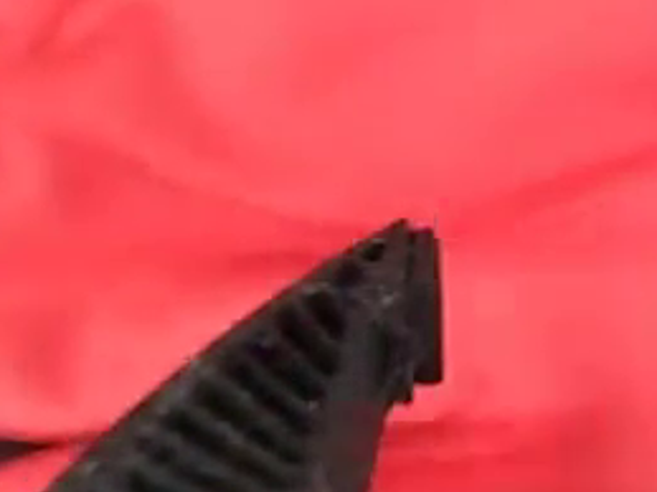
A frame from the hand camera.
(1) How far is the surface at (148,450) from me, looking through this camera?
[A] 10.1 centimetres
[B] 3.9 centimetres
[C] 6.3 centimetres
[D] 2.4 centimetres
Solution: A
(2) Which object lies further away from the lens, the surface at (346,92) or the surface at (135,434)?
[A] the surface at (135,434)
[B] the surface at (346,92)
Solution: B
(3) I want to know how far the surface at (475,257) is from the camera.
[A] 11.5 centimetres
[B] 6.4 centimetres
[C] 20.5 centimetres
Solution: C
